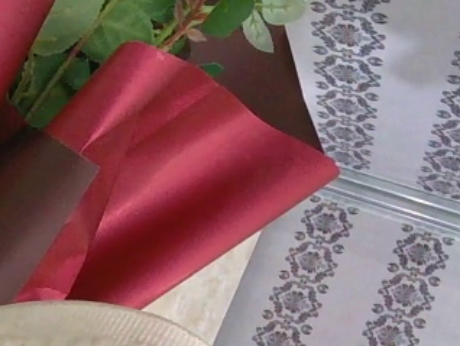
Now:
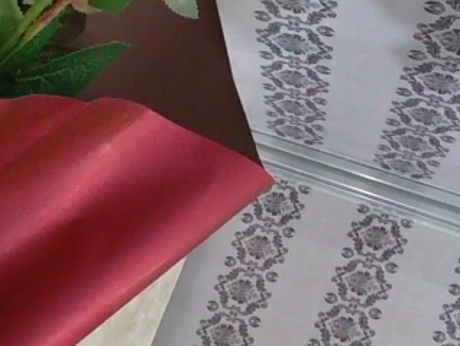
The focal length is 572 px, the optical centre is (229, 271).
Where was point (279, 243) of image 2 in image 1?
[330, 259]
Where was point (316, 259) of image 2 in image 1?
[363, 273]
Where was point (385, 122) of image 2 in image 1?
[427, 144]
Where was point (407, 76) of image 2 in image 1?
[446, 99]
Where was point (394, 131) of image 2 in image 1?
[435, 152]
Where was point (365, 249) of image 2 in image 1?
[409, 264]
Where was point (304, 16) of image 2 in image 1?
[356, 49]
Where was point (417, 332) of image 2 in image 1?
out of view
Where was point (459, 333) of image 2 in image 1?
out of view
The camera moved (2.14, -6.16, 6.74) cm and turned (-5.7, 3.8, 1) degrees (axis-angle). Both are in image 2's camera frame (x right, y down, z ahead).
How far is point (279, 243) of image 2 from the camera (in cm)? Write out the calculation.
Match in image 1: (330, 259)
Lens distortion: small
Corrected for the turn = (330, 259) rotated by (5.7, -3.8, -1) degrees = (291, 201)
Parallax in y = 201 − 243 = -42 px
Pixels from centre = 201 − 271 = -70 px
Depth = (focal length × move down − pixels from centre × move ahead) ÷ parallax = (572 × (-6.16) − (-70) × 6.74) ÷ (-42) = (-3523.52 − (-471.8)) ÷ (-42) = -3051.72 ÷ (-42) = 72.7 cm
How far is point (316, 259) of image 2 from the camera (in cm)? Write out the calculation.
Match in image 1: (363, 273)
Lens distortion: small
Corrected for the turn = (363, 273) rotated by (5.7, -3.8, -1) degrees = (324, 214)
Parallax in y = 214 − 259 = -45 px
Pixels from centre = 214 − 271 = -57 px
Depth = (focal length × move down − pixels from centre × move ahead) ÷ parallax = (572 × (-6.16) − (-57) × 6.74) ÷ (-45) = (-3523.52 − (-384.18)) ÷ (-45) = -3139.34 ÷ (-45) = 69.8 cm
